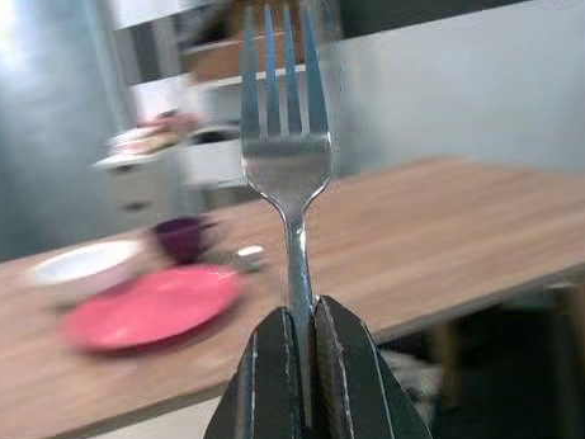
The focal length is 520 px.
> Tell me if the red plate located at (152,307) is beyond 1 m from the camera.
No.
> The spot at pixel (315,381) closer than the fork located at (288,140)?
Yes.
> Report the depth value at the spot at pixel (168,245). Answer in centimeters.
73.9 cm.
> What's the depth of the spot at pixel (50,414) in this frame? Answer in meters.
0.438 m.
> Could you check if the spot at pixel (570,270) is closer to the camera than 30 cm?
No.
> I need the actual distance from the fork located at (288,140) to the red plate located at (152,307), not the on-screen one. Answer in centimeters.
51.2 cm.
